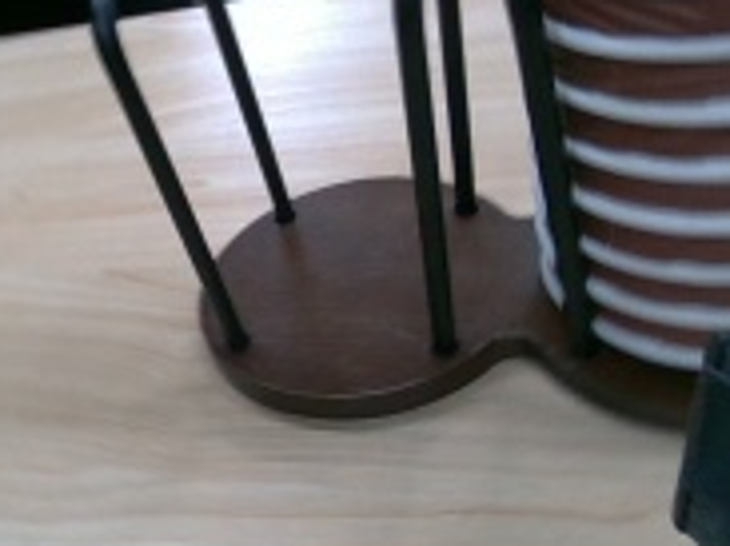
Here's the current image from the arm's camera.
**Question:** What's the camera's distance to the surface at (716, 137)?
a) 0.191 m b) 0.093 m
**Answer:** a

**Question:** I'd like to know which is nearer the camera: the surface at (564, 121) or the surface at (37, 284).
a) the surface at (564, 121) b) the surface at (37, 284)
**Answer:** a

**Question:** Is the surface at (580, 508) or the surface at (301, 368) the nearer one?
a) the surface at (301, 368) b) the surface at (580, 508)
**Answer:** b

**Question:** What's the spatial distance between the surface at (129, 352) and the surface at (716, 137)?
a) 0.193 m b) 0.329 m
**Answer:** a

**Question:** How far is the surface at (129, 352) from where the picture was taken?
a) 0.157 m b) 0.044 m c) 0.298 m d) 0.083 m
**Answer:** c

